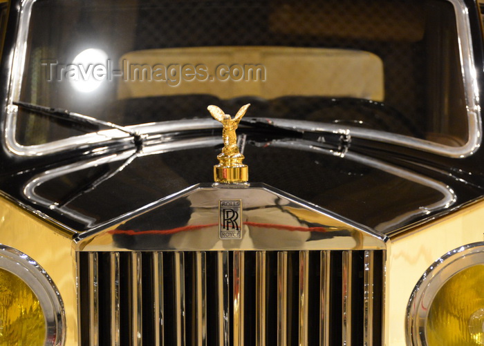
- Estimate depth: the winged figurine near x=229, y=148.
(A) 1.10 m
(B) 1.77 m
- B
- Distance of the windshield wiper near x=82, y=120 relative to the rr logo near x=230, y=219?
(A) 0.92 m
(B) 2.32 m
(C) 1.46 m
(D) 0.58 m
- D
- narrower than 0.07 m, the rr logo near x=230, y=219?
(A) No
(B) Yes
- B
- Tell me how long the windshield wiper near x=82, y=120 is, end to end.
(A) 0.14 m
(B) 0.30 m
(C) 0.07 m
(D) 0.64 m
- B
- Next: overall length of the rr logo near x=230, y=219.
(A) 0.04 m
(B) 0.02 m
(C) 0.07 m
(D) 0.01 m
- C
